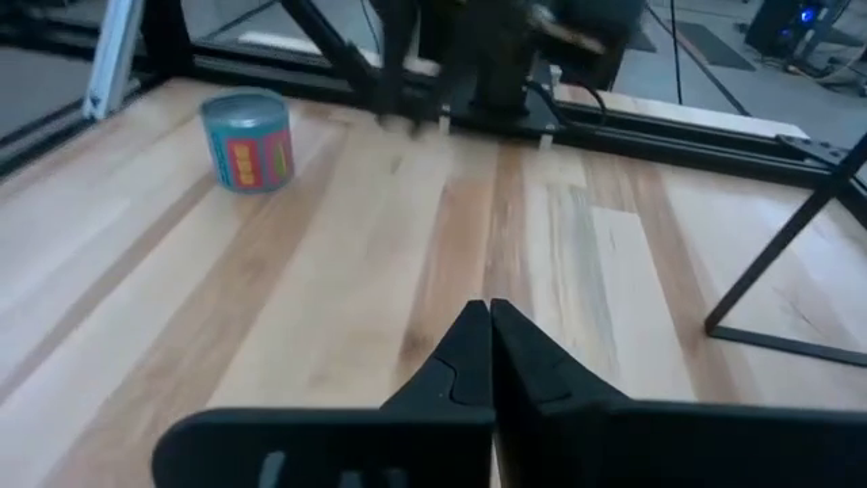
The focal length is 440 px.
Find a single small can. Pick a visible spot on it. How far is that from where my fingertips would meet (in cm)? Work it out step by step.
Where the fingertips would meet: at (481, 320), depth ≈ 10.9 cm
Single small can: at (249, 140), depth ≈ 32.6 cm
Ahead = object depth - fingertip depth = 32.6 - 10.9 = 21.7 cm
Right of the fingertips ≈ -15.2 cm
Down from the fingertips ≈ -9.7 cm
Total distance = √(ahead² + right² + down²) = √(21.7² + (-15.2)² + (-9.7)²) = 28.2 cm
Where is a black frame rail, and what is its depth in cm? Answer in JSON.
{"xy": [650, 133], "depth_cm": 49.6}
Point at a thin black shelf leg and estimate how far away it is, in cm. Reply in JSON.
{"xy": [774, 250], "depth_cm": 24.5}
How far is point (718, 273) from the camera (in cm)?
34.4
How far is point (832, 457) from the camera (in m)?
0.036
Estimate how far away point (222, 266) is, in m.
0.291
